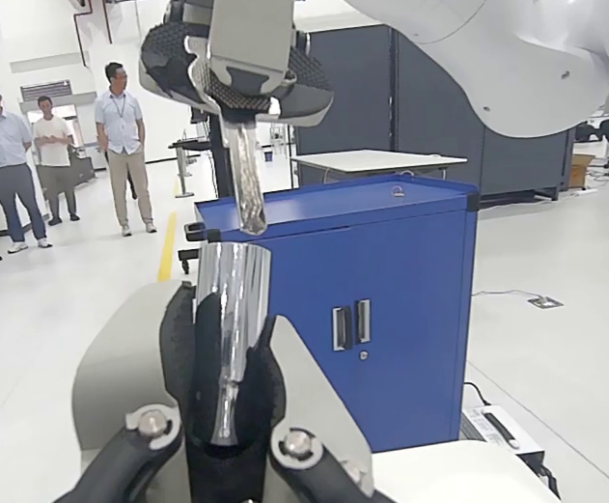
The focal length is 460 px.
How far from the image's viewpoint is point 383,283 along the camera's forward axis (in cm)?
112.7

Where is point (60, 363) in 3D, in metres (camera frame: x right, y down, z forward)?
(-1.225, 0.548, 2.127)

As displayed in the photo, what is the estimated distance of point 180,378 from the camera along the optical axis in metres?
0.100

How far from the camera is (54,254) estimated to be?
440.4 centimetres

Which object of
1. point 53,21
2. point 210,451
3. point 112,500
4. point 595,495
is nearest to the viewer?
point 112,500

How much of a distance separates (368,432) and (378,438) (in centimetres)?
3.9

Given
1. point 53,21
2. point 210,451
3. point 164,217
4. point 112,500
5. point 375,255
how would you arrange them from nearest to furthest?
point 112,500, point 210,451, point 375,255, point 164,217, point 53,21

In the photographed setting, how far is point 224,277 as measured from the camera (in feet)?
0.376

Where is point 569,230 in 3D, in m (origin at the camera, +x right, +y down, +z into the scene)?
(1.965, -0.144, 3.788)

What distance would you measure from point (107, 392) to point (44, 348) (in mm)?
2668

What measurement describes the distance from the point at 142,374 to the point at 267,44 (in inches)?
3.68

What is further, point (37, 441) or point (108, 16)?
point (108, 16)

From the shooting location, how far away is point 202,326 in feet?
0.372

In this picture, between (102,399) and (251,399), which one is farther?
(251,399)

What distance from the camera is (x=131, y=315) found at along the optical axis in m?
0.101

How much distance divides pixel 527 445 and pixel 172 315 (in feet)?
4.937

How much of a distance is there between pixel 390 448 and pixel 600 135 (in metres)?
5.564

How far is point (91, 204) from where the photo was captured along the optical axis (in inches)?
237.06

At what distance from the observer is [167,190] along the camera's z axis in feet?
20.040

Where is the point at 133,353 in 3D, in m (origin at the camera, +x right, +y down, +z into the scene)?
(-0.035, 0.021, 0.091)

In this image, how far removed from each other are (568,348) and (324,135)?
8.265 ft

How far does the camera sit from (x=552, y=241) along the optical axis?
3529mm
